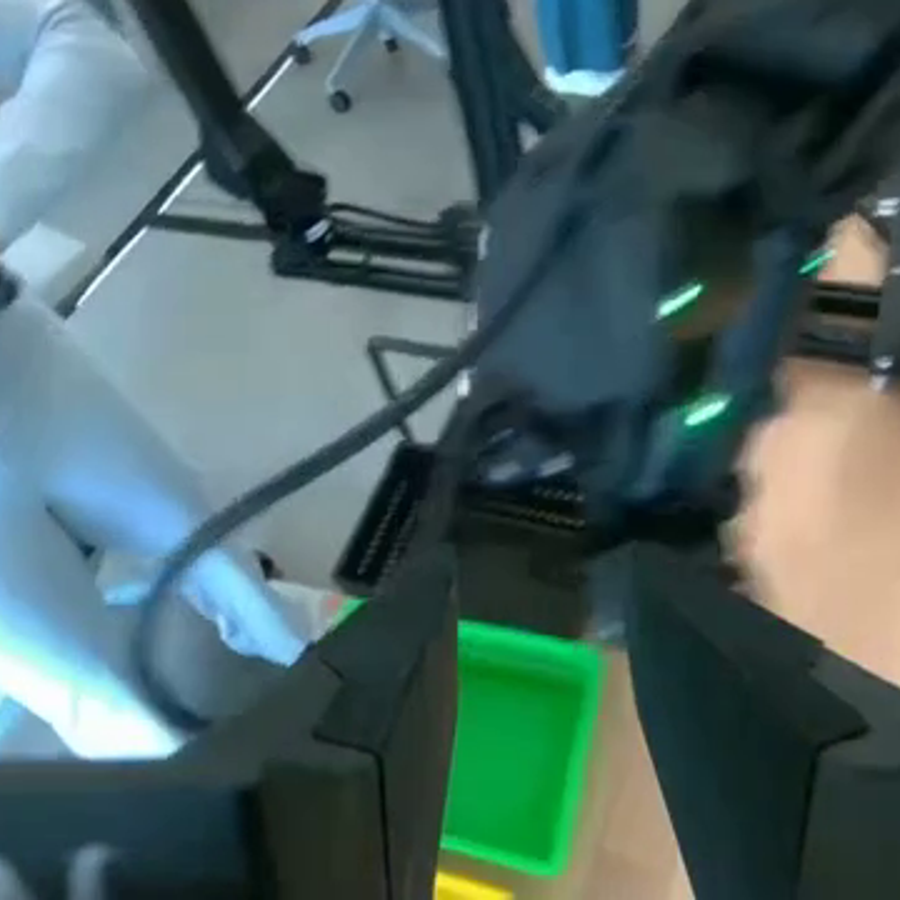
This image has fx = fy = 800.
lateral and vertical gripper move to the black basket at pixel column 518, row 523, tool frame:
right 1.7cm, down 19.0cm
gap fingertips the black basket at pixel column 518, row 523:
44.7cm
